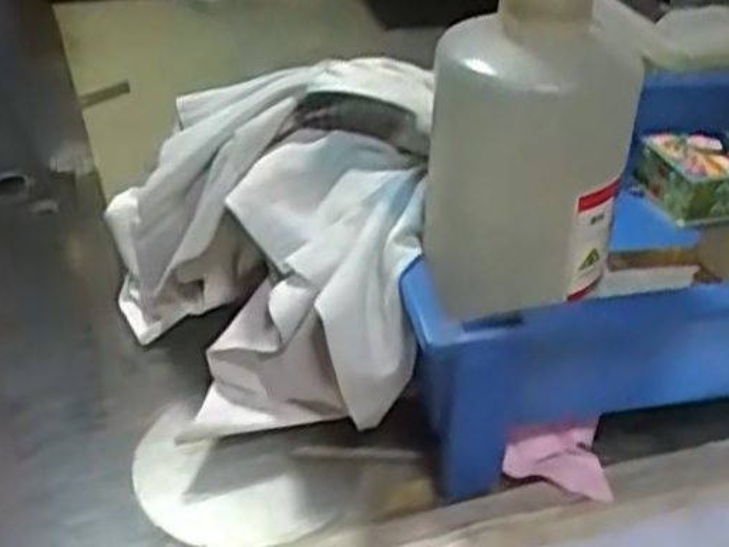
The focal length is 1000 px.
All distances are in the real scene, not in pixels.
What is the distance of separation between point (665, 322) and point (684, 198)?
0.161 metres

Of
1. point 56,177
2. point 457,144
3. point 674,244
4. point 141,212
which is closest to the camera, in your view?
point 457,144

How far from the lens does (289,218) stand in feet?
1.337

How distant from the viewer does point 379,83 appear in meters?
0.434

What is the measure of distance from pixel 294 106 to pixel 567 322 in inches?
5.82

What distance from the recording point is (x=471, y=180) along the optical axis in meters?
0.354

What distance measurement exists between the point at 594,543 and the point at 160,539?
0.164 meters

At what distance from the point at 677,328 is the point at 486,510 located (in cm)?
10.1

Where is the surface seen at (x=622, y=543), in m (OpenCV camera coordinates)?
(0.097, 0.102, 0.376)

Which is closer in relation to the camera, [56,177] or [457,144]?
[457,144]

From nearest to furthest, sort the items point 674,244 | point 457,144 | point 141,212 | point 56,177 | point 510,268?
point 457,144
point 510,268
point 141,212
point 674,244
point 56,177

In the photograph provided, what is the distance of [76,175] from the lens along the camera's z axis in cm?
137.1

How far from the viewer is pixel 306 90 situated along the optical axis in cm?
41.5

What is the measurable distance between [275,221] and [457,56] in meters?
0.109

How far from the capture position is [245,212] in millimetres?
414

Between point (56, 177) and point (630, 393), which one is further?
point (56, 177)

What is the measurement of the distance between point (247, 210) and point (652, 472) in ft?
0.654

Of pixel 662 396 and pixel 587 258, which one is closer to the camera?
pixel 587 258

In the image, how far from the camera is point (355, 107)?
0.417m

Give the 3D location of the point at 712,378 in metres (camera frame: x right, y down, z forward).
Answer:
(0.139, 0.042, 0.399)

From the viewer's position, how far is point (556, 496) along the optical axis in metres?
0.394

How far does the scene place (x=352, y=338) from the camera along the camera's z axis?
36.2 cm

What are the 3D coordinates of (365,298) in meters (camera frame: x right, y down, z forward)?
(0.000, 0.009, 0.364)
